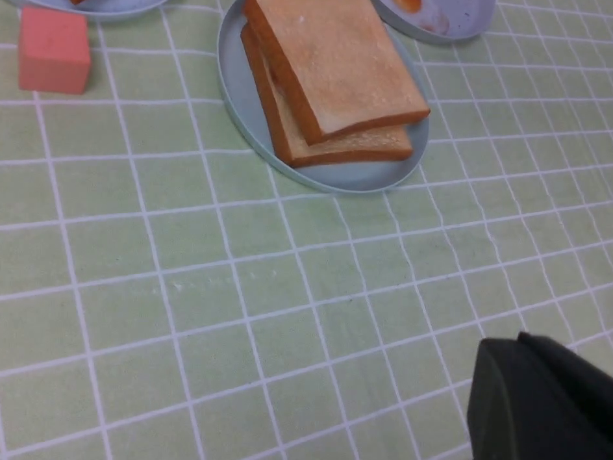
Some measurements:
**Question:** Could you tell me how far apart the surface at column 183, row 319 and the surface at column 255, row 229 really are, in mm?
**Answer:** About 81 mm.

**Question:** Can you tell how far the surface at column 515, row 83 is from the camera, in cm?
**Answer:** About 60.1 cm.

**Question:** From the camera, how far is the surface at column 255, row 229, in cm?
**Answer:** About 39.3 cm.

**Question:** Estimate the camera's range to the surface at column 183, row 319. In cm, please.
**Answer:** About 34.6 cm.

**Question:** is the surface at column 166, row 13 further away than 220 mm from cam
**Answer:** Yes.

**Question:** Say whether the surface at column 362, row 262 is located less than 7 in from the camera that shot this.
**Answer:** No.

